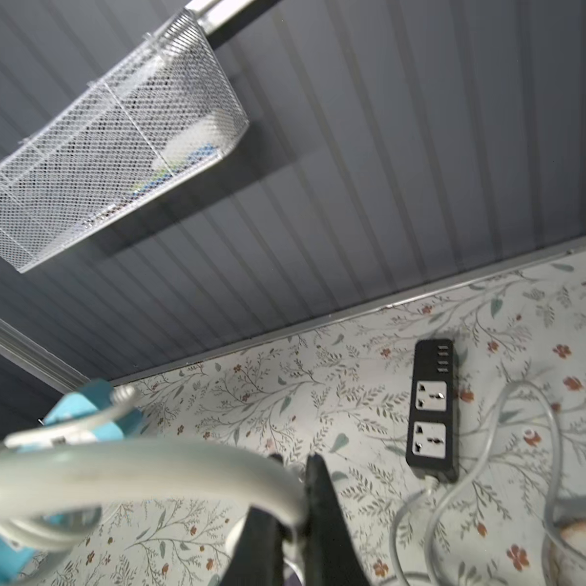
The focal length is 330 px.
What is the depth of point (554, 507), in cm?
30.2
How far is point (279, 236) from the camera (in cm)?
54.6
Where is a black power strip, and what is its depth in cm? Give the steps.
Position in the image: (432, 413)
Edges: (429, 339), (432, 475)
Apparent size = √((432 - 429)² + (475 - 339)²) = 136 px
Actual size ≈ 15.6 cm
Depth = focal length × actual size / apparent size = 330 × 15.6 / 136 = 37.9 cm
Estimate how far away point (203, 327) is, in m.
0.72
